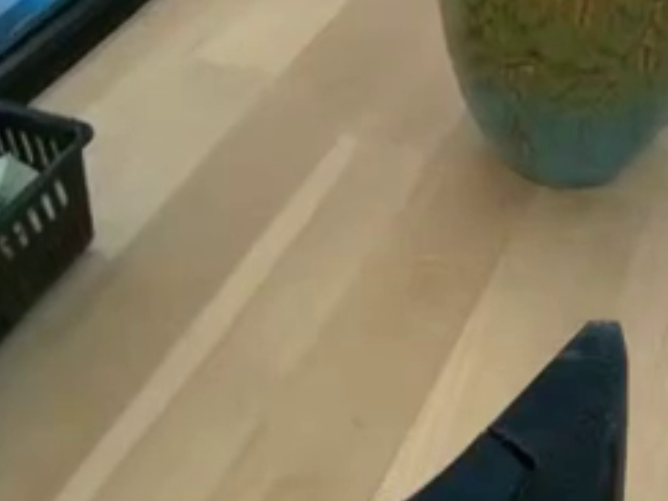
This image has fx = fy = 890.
Can you estimate how far the surface at <91, 83> is from the surface at <403, 480> in meters?

0.260m

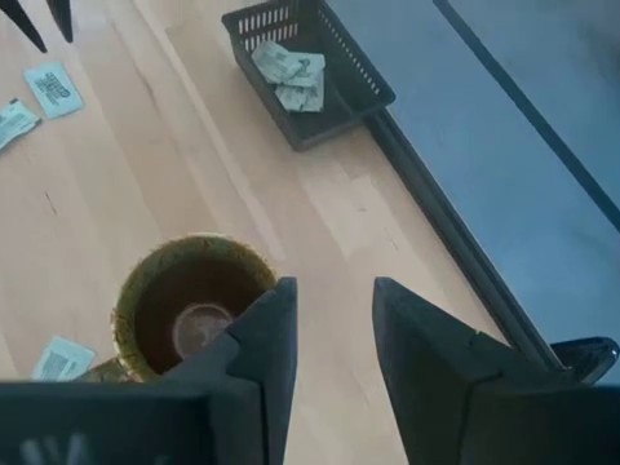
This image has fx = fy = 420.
Can you estimate how far the surface at <559, 363> is from the surface at <198, 58> in meters?

0.464m

